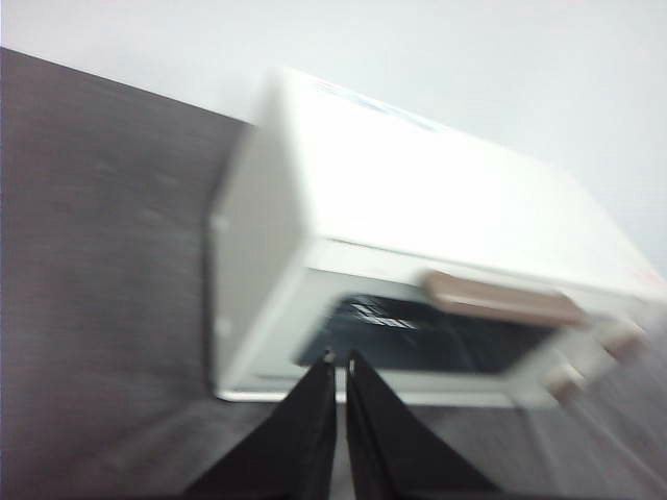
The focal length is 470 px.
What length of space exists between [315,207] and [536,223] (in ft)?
0.681

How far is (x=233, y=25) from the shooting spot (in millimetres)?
623

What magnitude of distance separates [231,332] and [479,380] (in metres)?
0.236

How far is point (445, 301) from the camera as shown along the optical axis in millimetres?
274

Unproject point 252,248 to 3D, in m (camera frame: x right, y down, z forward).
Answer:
(-0.064, -0.002, 0.343)

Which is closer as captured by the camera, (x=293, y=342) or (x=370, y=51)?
(x=293, y=342)

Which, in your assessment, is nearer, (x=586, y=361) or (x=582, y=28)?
(x=586, y=361)

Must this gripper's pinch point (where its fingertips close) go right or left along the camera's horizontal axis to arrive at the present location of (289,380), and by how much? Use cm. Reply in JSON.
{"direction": "left", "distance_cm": 4.1}

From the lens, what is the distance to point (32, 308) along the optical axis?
367 mm

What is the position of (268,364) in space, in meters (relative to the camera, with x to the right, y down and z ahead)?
(-0.052, 0.081, 0.337)

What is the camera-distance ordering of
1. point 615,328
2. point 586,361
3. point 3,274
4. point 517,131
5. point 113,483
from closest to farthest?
point 113,483 < point 3,274 < point 615,328 < point 586,361 < point 517,131

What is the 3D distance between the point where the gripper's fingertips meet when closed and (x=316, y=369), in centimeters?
2.0

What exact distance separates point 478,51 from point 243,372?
1.952 ft

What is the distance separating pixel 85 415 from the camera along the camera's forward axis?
0.329 m

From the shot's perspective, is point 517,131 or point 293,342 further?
point 517,131

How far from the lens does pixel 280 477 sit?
0.069m

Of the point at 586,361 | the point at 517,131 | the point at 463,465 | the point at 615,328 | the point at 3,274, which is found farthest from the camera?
the point at 517,131

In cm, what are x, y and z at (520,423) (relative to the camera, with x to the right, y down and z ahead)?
(19.5, 18.8, 51.7)

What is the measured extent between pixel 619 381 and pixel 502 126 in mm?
434

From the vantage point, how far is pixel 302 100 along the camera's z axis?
0.360 meters

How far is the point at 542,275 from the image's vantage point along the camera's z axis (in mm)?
326

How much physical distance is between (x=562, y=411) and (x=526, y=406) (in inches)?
2.26

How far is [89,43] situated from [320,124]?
0.442 meters

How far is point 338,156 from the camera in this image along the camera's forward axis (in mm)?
317

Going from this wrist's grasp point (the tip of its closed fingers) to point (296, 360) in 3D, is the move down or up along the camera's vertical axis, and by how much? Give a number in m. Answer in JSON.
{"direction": "down", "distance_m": 0.051}

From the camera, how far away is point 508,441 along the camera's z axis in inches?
19.30

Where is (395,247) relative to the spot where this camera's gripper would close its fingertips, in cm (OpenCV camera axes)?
(3.0, -3.1, 15.0)
